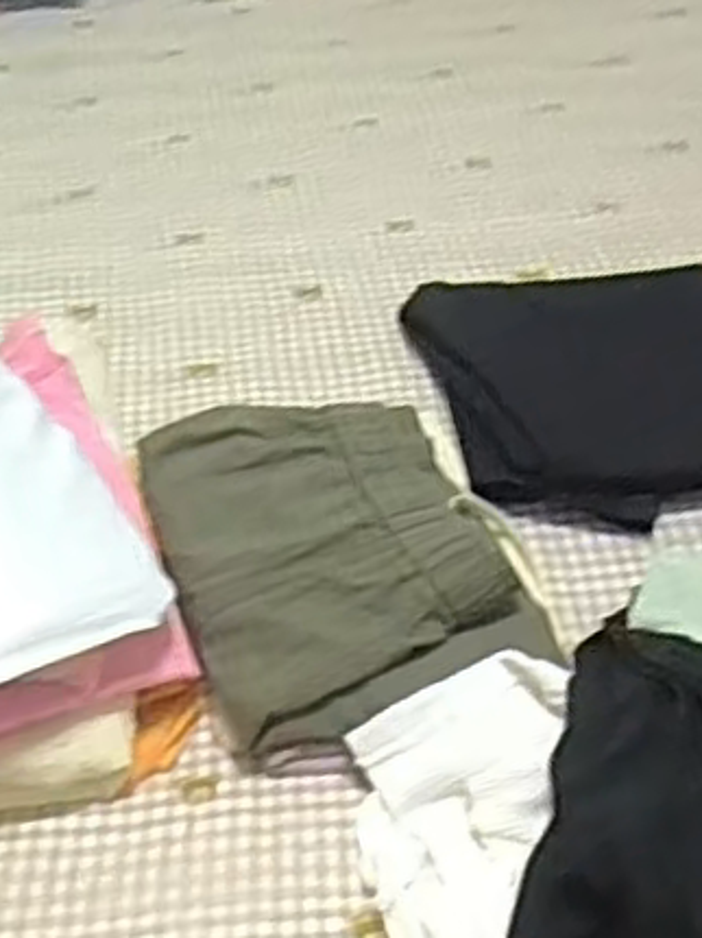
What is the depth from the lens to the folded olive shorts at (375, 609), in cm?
85.2
